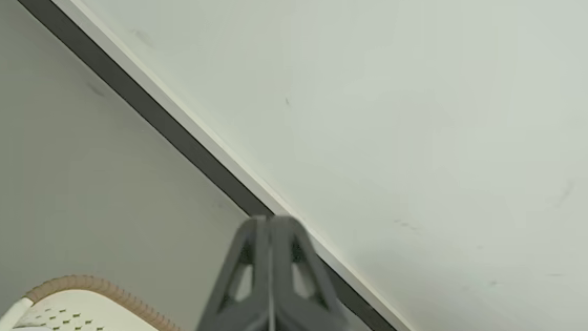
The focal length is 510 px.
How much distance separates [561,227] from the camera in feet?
2.678

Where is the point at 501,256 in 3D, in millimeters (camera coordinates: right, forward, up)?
(344, 869, -153)

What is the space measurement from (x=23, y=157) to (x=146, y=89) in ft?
0.703

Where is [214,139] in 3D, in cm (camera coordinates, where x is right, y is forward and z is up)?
(-12.5, 80.0, 4.1)

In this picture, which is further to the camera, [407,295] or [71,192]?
[407,295]

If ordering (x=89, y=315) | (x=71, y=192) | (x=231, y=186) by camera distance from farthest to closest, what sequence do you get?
(x=231, y=186)
(x=71, y=192)
(x=89, y=315)

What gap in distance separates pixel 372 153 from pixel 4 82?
0.513 metres

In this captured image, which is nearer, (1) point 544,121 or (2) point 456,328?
(1) point 544,121

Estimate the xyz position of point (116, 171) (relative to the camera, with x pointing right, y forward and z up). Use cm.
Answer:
(-24.8, 69.9, -0.8)

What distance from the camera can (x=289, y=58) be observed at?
70.6 centimetres

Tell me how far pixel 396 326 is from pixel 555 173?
0.429m

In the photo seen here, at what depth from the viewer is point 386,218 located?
0.853 meters

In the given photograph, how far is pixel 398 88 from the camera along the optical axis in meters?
0.713

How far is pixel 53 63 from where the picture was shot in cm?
69.7

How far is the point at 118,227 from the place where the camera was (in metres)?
0.658

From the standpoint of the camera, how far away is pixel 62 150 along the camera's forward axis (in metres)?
0.643

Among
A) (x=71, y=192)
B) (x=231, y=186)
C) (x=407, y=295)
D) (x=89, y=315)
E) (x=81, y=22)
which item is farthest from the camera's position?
(x=407, y=295)

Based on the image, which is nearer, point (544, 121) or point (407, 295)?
point (544, 121)

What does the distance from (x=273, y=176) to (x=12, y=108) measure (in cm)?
39.5

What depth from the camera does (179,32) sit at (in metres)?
0.704

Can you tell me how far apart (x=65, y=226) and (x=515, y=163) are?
0.617 meters

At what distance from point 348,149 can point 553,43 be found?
0.298 metres

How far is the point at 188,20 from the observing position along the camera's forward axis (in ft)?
2.266
